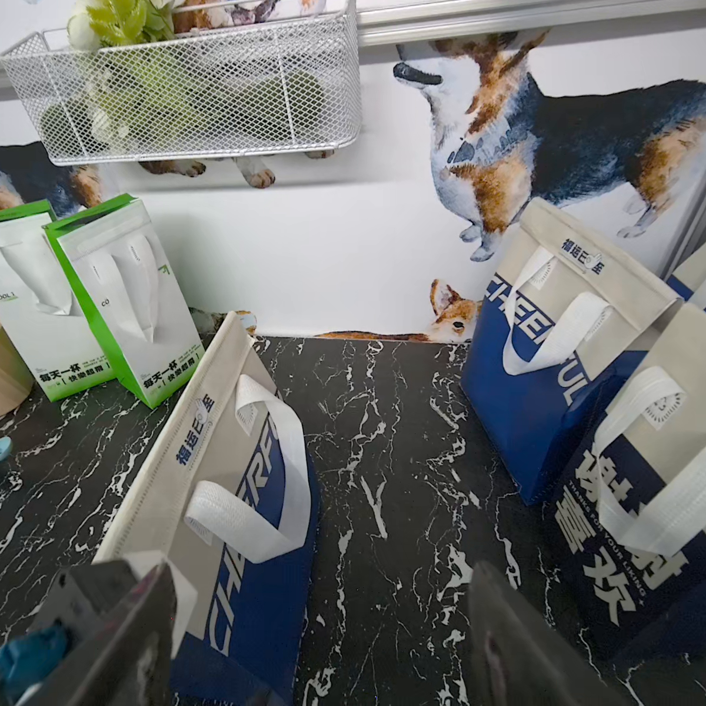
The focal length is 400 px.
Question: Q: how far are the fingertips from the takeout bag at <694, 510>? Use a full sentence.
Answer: The distance from the fingertips to the takeout bag at <694, 510> is 0.281 m.

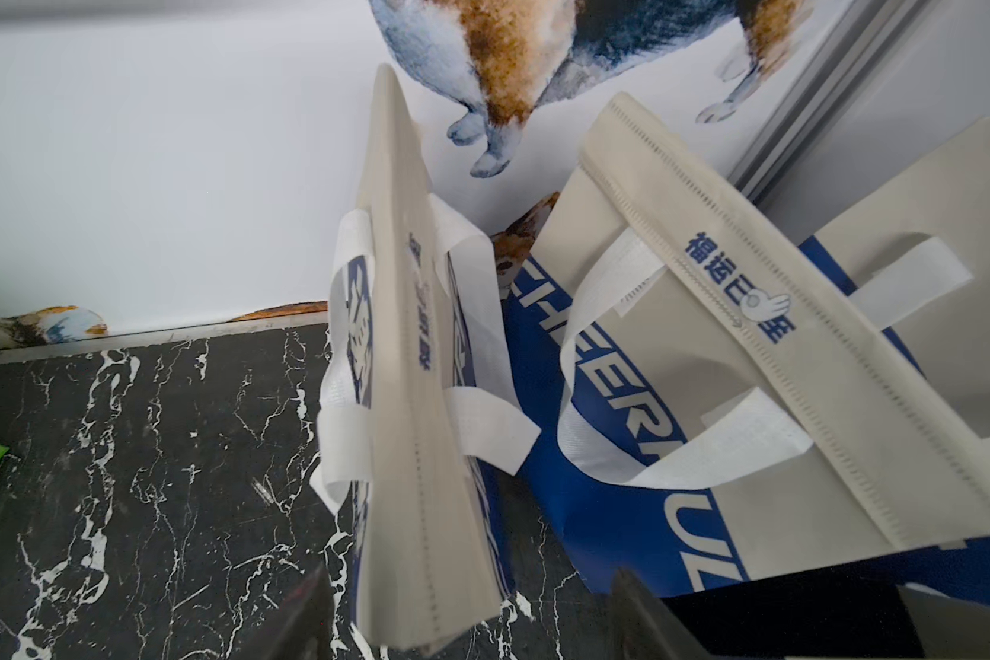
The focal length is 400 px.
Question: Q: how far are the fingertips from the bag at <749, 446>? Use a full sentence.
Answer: The distance from the fingertips to the bag at <749, 446> is 0.130 m.

